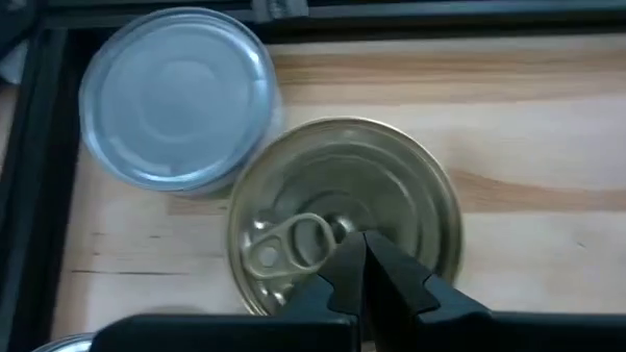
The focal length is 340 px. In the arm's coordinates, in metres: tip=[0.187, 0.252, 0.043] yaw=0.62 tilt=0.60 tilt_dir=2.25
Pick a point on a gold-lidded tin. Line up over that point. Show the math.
Gold-lidded tin: at (344, 170)
Where the gripper would land: (362, 257)
Gap right in the image: about -0.007 m
Gap up in the image: about 0.028 m
Image right, in the arm's axes = (cos(yaw), sin(yaw)) = (cos(0.62), sin(0.62)) = (0.814, 0.581)
Image up, in the arm's axes = (-sin(yaw), cos(yaw)) = (-0.581, 0.814)
Move = gap right * image right + gap up * image up = -0.007 * (0.814, 0.581) + 0.028 * (-0.581, 0.814) = (-0.022, 0.019) m
New position = tip + move = (0.187, 0.252) + (-0.022, 0.019) = (0.165, 0.271) m
Distance to move = sqrt((-0.022)^2 + 0.019^2) = 0.029 m
Lined up already (within 0.02 m)? 0.029 >= 0.02, so no
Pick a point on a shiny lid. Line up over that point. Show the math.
Shiny lid: at (179, 89)
Where the gripper would land: (362, 257)
Gap right in the image: about -0.077 m
Gap up in the image: about 0.070 m
Image right, in the arm's axes = (cos(yaw), sin(yaw)) = (cos(0.62), sin(0.62)) = (0.814, 0.581)
Image up, in the arm's axes = (-sin(yaw), cos(yaw)) = (-0.581, 0.814)
Move = gap right * image right + gap up * image up = -0.077 * (0.814, 0.581) + 0.070 * (-0.581, 0.814) = (-0.103, 0.012) m
New position = tip + move = (0.187, 0.252) + (-0.103, 0.012) = (0.084, 0.264) m
Distance to move = sqrt((-0.103)^2 + 0.012^2) = 0.104 m
Lined up already (within 0.02 m)? 0.104 >= 0.02, so no
